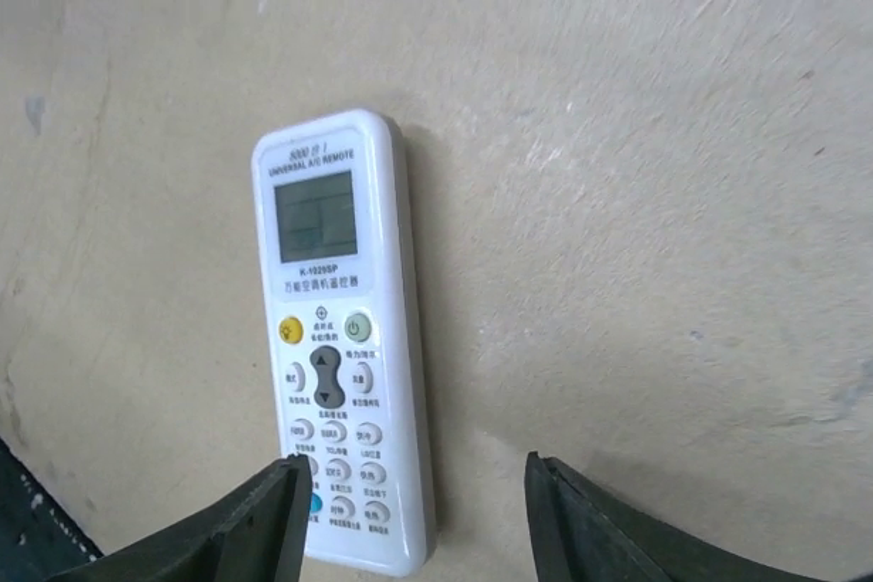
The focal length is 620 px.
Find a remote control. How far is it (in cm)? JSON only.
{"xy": [328, 163], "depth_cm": 16.7}
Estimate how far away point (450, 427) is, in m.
0.184
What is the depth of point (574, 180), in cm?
15.6
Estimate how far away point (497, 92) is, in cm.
16.3
